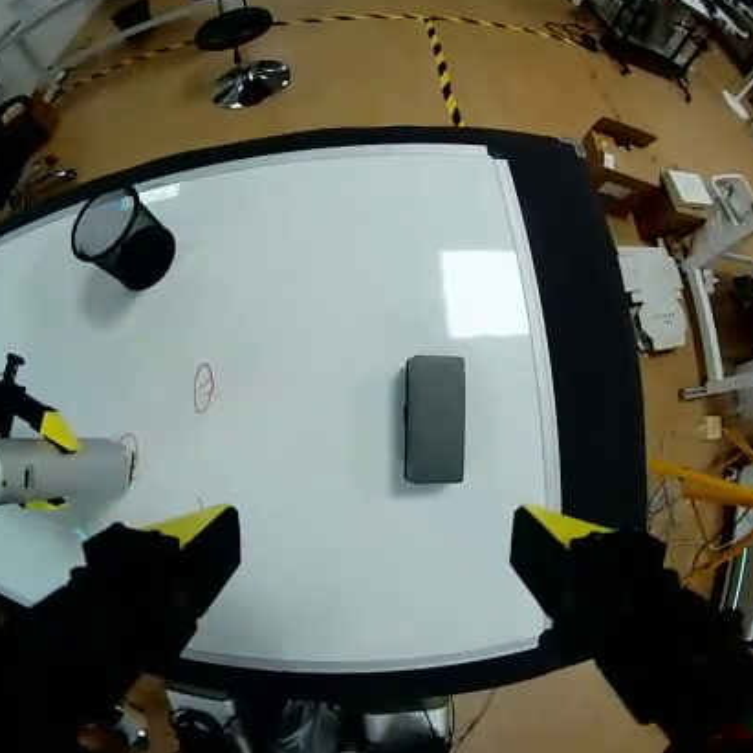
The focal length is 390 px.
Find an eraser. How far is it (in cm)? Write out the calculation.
Position in the image: (435, 414)
Edge pixels: (433, 356), (433, 484)
Size in the image = 484 - 356 = 128 px
Actual size: about 10.9 cm
Distance = focal length * actual size / size in the image = 390 * 10.9 / 128 = 33.2 cm
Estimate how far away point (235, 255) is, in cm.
38.5
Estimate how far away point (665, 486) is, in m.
1.045
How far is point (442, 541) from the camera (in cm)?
33.7
